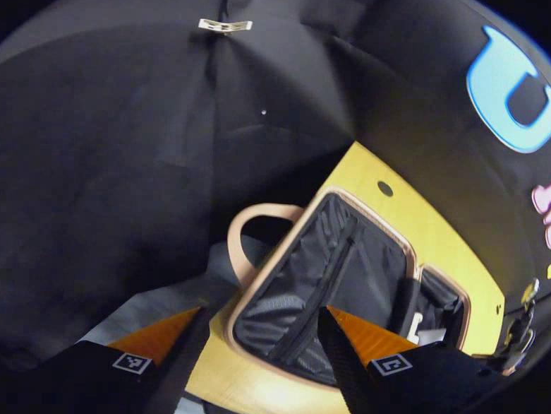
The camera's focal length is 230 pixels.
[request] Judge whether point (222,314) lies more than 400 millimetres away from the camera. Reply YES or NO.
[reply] NO
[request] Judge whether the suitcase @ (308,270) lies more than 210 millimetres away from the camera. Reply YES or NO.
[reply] YES
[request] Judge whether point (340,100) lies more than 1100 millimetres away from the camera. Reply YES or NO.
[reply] NO
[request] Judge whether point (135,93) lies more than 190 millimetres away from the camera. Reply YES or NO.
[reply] YES
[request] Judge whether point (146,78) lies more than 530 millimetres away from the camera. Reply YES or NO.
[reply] NO
